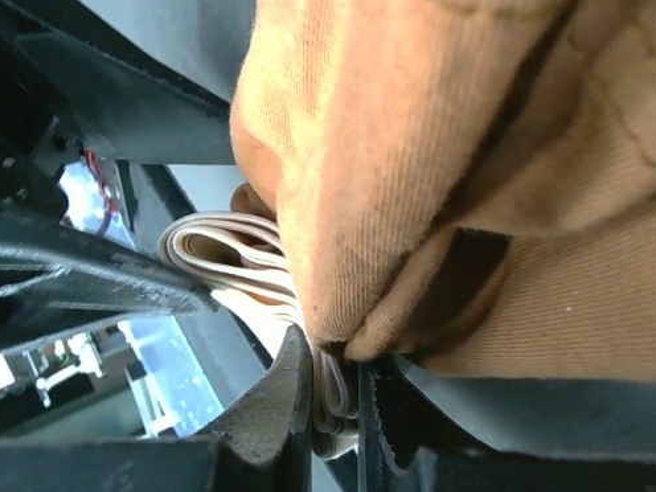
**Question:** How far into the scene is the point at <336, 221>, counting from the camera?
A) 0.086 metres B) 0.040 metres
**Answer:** A

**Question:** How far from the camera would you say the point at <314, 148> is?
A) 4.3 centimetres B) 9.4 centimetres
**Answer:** B

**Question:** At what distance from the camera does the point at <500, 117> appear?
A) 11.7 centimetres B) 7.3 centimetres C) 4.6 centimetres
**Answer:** B

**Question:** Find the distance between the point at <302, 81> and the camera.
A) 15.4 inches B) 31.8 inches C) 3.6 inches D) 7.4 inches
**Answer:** C

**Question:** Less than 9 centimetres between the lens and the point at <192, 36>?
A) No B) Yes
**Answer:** A

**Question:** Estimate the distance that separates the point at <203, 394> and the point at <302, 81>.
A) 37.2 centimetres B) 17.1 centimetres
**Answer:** A

